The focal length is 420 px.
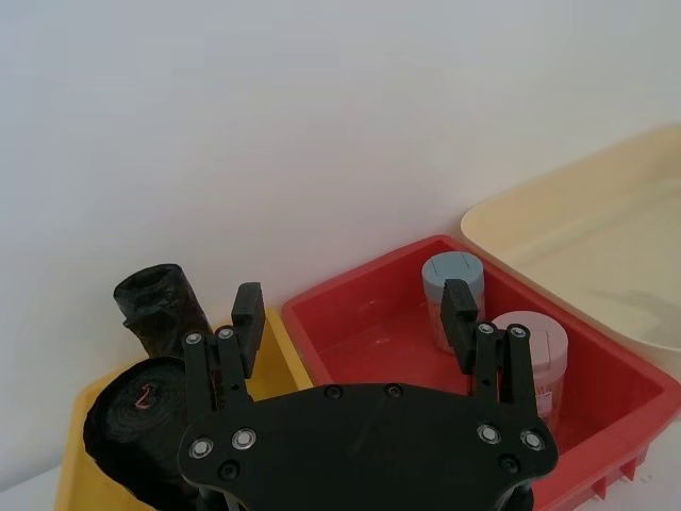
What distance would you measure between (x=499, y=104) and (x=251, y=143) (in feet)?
0.823

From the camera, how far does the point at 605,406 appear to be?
28.2cm

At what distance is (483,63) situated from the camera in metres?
0.384

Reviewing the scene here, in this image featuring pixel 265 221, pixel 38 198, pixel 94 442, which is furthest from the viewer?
pixel 265 221

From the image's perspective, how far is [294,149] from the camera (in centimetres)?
34.1

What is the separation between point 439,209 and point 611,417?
0.234 meters

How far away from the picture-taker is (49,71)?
255 mm

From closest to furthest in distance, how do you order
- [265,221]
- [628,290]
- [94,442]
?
[94,442]
[265,221]
[628,290]

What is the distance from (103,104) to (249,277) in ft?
0.569

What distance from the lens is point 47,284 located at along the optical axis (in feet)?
1.007

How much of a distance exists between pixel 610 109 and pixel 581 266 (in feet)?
0.599

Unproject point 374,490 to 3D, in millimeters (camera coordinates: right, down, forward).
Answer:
(8, 52, 93)

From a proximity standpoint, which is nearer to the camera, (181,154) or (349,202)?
(181,154)

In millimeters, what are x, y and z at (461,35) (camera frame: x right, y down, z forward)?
(106, -193, 363)

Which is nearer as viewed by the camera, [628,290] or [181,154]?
[181,154]

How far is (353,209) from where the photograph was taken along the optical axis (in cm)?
38.8

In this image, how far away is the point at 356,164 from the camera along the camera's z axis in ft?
1.221

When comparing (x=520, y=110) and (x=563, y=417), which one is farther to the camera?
(x=520, y=110)

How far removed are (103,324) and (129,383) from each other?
16.6 centimetres

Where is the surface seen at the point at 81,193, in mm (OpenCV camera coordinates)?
(-179, -44, 288)

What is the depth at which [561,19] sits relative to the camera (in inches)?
15.64

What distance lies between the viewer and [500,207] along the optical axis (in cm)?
46.1

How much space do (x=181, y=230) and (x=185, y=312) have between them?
7.1 cm
